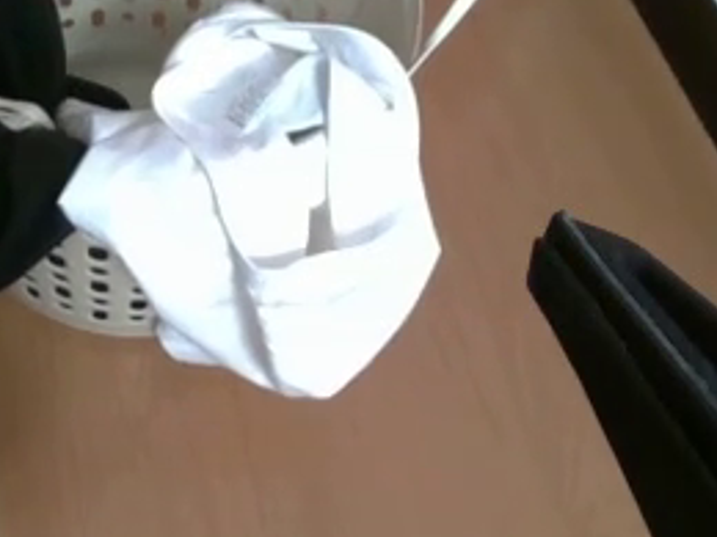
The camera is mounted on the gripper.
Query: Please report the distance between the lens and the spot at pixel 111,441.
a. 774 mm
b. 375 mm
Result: a
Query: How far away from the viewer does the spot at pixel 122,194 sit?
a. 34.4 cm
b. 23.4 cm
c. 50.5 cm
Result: c
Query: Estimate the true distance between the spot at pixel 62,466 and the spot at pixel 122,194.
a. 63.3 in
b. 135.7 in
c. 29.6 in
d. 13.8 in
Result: d
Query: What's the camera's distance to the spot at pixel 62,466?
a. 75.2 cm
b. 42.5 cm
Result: a
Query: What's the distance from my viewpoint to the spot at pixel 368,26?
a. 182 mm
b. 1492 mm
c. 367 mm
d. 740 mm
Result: d
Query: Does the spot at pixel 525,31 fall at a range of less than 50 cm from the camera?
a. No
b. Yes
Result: a
